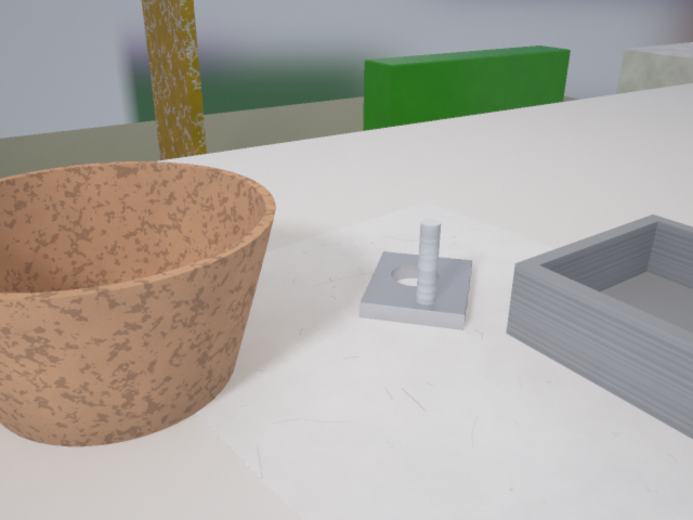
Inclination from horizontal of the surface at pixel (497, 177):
0°
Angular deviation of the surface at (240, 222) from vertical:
16°
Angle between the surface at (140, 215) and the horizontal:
74°
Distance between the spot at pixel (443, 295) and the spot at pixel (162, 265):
15.6cm
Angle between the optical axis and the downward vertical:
65°
